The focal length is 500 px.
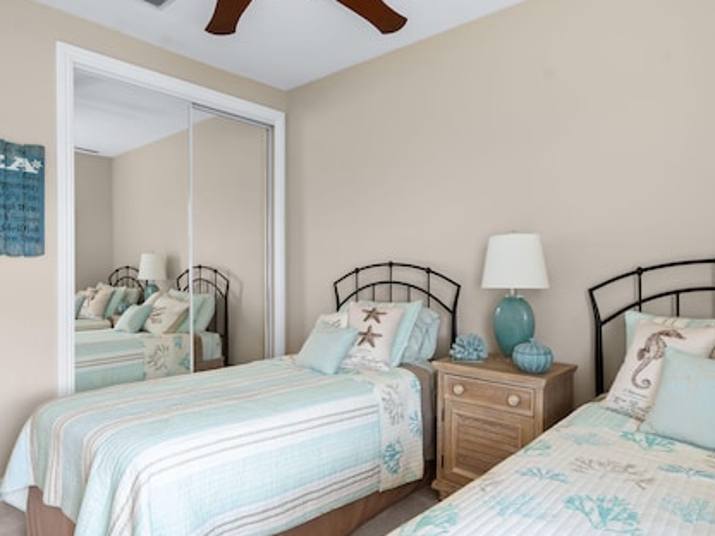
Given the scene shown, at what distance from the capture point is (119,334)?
10.6 feet

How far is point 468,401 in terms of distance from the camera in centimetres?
252

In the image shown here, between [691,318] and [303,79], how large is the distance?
10.1ft

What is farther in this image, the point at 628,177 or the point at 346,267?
the point at 346,267

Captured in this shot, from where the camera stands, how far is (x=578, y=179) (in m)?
2.61

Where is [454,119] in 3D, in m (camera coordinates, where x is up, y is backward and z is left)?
(0.94, -3.10, -0.61)

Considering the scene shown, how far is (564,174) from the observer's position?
2.65 meters

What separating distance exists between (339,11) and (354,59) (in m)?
0.74

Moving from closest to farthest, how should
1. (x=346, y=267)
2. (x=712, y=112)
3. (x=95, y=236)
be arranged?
(x=712, y=112)
(x=95, y=236)
(x=346, y=267)

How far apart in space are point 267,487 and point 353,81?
285 centimetres

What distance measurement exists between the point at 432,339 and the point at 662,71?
1834mm

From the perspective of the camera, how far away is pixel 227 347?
3.83 metres

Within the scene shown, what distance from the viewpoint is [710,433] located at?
1.56 meters

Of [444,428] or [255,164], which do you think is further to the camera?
[255,164]

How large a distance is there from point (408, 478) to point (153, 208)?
2.38m

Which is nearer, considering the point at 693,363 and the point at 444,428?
the point at 693,363

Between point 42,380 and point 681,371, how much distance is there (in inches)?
122

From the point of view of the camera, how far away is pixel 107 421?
1.90m

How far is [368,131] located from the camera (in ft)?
11.7

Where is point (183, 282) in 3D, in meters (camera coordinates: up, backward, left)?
(-0.10, -3.54, 1.24)

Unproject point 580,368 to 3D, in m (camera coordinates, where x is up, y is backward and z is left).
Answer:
(-0.52, -2.62, -1.15)

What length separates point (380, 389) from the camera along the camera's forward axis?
249cm

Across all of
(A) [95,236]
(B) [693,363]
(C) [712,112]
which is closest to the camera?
(B) [693,363]
